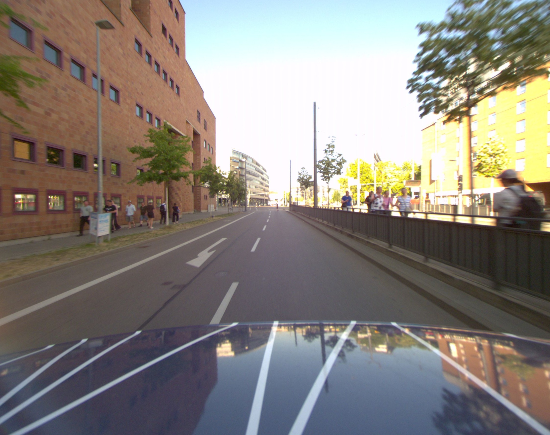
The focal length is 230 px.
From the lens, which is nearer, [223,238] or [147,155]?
[223,238]

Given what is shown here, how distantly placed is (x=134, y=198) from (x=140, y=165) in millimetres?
2404

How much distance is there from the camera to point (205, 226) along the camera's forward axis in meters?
17.9

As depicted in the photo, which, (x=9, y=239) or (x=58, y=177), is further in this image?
(x=58, y=177)

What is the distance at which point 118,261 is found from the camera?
750 centimetres

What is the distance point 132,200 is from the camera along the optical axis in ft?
49.7

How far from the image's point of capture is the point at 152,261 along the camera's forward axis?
7323 mm

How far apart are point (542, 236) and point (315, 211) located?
14182 millimetres

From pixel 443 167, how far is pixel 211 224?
169 feet

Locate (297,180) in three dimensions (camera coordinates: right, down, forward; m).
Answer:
(2.80, -4.64, 28.15)

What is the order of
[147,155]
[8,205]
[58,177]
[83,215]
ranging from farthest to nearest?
[147,155]
[83,215]
[58,177]
[8,205]

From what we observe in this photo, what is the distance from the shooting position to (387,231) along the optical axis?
591 cm

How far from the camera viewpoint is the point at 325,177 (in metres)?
15.7

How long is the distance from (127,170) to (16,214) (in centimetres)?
659

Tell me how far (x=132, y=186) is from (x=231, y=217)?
13.3 m

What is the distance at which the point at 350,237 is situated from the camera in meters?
8.56

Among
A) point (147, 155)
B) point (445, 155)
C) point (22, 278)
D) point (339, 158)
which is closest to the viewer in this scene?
point (22, 278)

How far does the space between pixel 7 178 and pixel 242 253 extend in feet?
29.2

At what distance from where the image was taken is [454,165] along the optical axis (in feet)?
147

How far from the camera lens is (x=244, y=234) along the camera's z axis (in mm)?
12859

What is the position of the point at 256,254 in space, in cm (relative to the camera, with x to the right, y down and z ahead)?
(-63, 122, 767)

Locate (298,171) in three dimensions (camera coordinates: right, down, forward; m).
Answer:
(2.86, -5.51, 27.27)

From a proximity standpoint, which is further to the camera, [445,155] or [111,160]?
[445,155]
